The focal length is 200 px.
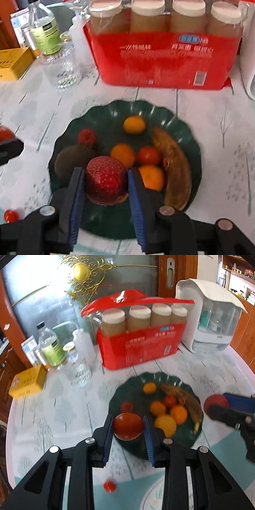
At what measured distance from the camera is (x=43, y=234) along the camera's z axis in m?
0.064

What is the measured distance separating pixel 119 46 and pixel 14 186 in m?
0.317

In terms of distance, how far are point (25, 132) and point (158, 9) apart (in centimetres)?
34.6

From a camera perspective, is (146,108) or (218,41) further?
(146,108)

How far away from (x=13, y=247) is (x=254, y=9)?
440mm

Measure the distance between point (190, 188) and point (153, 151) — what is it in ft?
0.259

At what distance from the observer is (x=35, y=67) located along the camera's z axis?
51.1cm

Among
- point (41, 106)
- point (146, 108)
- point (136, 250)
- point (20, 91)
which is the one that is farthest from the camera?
point (20, 91)

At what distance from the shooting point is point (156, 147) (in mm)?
304

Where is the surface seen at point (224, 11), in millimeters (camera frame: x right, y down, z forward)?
(161, -183, 248)

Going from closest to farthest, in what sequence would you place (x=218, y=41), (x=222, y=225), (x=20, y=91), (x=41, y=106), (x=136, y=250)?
(x=222, y=225), (x=136, y=250), (x=218, y=41), (x=41, y=106), (x=20, y=91)

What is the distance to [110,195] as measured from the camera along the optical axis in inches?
4.55

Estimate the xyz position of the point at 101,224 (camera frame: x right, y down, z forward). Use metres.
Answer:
(-0.033, 0.137, 0.253)

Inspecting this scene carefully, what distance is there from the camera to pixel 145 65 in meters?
0.356

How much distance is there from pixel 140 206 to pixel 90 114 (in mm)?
288

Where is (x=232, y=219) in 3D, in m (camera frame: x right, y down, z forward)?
(0.166, 0.141, 0.248)

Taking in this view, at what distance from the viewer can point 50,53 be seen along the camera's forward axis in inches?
19.55

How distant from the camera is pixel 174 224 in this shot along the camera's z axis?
7.2cm

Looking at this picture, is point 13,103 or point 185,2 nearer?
point 185,2

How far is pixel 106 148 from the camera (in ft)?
1.089

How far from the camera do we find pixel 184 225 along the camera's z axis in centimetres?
7.1

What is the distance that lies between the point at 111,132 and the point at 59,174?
0.123m

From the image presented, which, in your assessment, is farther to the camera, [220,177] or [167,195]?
[220,177]
